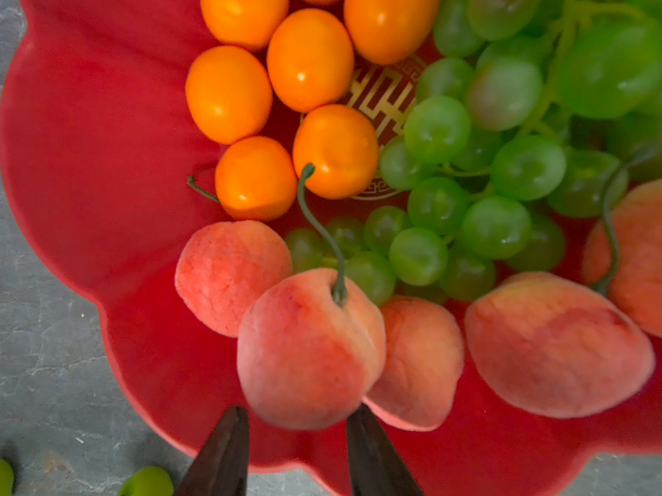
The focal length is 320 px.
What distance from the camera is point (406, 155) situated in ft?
0.363

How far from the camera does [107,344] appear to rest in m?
0.106

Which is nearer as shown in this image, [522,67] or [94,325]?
[522,67]

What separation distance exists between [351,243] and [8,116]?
125 mm

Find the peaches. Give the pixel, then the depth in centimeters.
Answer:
(555, 344), 8.9 centimeters

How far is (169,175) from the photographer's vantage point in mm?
128

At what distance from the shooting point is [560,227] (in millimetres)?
111

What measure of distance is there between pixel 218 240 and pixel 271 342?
43 millimetres

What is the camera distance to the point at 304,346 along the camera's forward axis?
3.03 inches

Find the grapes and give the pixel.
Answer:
[491,161]

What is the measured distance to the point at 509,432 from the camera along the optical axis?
4.40 inches

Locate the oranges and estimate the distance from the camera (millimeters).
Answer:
[308, 59], 109 millimeters

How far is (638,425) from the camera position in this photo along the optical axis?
0.102 meters

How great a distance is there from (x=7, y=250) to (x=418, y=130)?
215mm

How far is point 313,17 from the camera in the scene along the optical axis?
109mm

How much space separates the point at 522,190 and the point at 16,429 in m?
0.282

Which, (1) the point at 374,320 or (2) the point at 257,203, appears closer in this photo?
(1) the point at 374,320

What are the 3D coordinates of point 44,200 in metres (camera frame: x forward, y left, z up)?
(0.101, 0.100, 0.016)

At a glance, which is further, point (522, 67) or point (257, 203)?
point (257, 203)

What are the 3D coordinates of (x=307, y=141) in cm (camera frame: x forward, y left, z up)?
(11.5, 0.9, 3.6)
